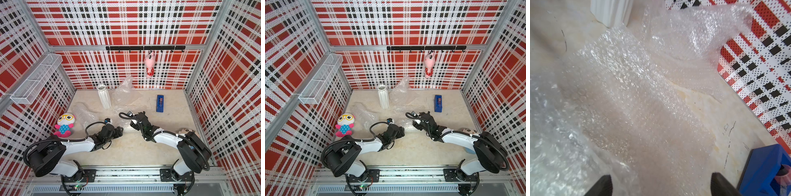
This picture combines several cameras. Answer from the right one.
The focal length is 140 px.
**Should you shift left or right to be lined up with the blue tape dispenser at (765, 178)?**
Right

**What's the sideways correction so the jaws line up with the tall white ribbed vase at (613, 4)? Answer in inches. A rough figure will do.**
4 in to the left

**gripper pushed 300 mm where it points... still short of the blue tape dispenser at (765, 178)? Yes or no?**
No

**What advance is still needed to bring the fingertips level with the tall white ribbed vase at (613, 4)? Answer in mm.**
258 mm

